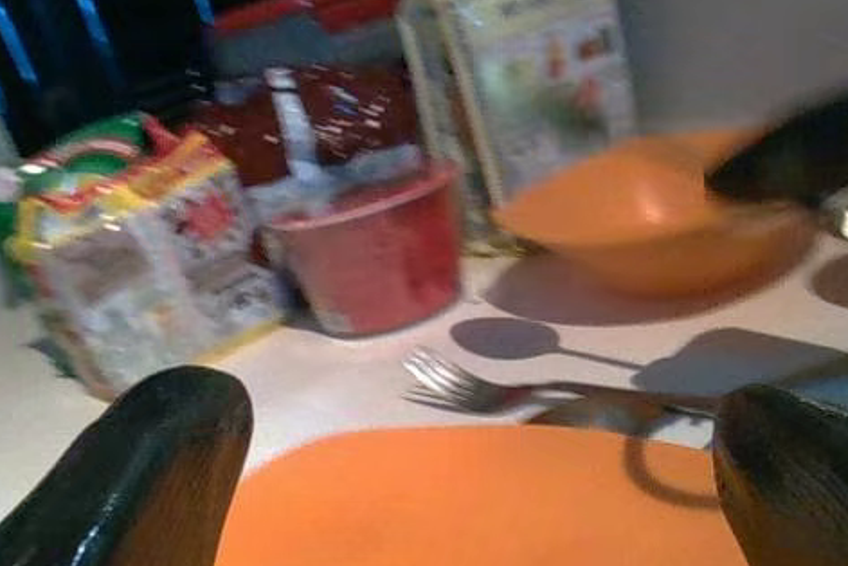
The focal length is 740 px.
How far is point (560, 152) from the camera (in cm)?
50.2
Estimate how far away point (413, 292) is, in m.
0.44
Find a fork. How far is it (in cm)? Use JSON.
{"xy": [449, 386], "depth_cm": 34.7}
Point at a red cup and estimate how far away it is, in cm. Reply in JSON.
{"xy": [373, 264], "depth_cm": 43.1}
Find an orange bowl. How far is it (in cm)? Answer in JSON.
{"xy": [634, 215], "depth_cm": 46.4}
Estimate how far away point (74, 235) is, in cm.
43.5
